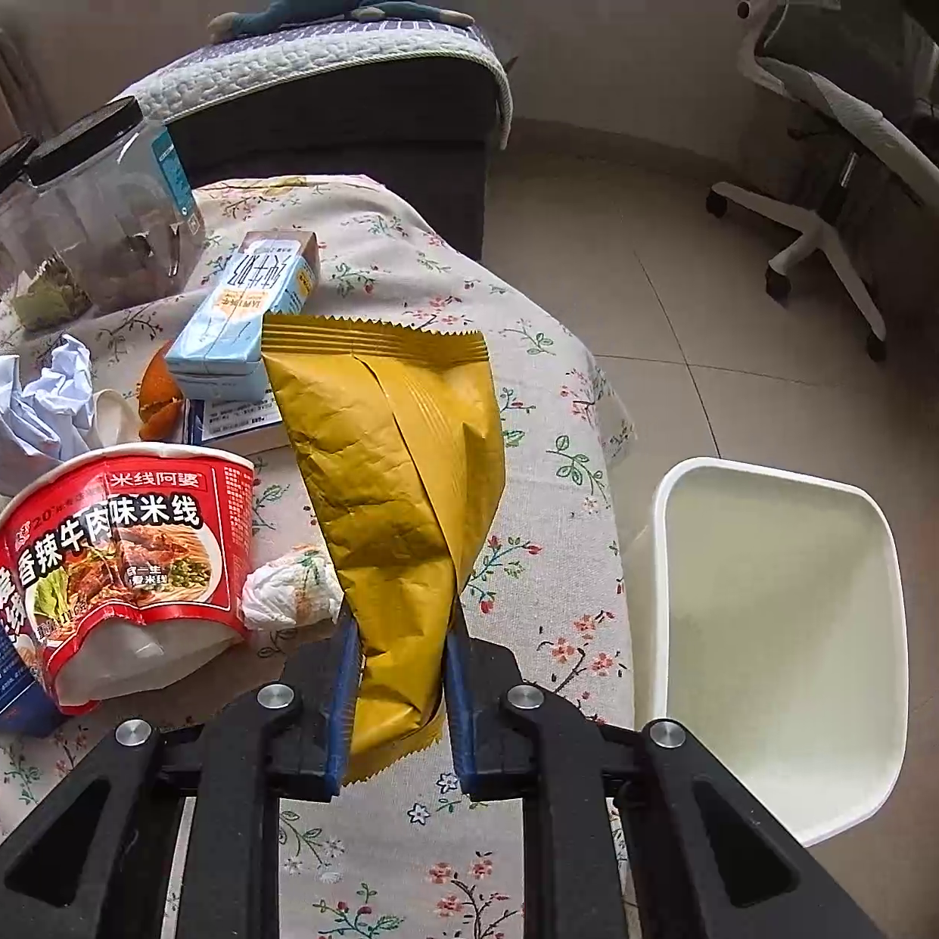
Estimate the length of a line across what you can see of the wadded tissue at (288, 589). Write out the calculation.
True span ≈ 2.9 cm
Opposite edges: (282, 556), (297, 627)
Span in pixels = √((297 − 282)² + (627 − 556)²) = 73 px
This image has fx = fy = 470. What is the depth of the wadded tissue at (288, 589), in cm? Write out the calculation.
Depth = focal length × true span / span in pixels = 470 × 2.9 / 73 = 18.7 cm
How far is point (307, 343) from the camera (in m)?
0.10
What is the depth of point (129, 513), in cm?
15.6
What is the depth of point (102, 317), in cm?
28.8
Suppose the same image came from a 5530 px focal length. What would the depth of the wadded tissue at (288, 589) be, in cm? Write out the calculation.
Depth = focal length × true span / span in pixels = 5530 × 2.9 / 73 = 219.7 cm
